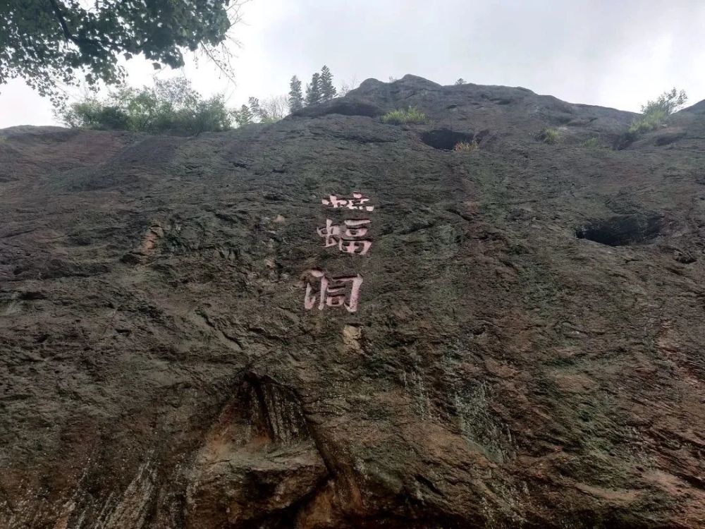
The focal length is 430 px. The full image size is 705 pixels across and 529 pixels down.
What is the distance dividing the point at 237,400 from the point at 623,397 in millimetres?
3249

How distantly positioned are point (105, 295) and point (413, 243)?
346cm

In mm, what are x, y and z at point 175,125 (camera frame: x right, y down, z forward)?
(-4017, -3167, 9680)

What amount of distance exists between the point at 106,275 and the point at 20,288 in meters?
0.79

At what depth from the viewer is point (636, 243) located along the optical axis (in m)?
5.57

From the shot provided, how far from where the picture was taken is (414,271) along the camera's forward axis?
192 inches

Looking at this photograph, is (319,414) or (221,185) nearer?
(319,414)

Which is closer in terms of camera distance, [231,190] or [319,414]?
[319,414]

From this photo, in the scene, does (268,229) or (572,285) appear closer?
(572,285)

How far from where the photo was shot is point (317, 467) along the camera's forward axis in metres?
3.34

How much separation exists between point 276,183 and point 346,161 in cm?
140

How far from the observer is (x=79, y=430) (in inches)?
129

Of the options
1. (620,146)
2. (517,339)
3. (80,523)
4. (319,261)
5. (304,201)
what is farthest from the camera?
(620,146)

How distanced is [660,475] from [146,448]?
12.5ft

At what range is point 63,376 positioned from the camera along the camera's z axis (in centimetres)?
361

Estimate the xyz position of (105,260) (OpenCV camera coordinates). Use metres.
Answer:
(-2.79, -0.04, 4.80)

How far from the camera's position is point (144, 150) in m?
7.16

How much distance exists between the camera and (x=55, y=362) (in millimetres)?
3711

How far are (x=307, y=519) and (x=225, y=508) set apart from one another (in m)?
0.61

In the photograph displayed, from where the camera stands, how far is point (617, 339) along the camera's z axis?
3.96 metres

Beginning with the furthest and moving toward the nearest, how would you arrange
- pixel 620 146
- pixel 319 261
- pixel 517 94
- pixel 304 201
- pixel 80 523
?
pixel 517 94
pixel 620 146
pixel 304 201
pixel 319 261
pixel 80 523

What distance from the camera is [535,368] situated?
378 cm

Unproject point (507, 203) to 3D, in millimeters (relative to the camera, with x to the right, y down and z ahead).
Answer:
(2205, -865, 6035)
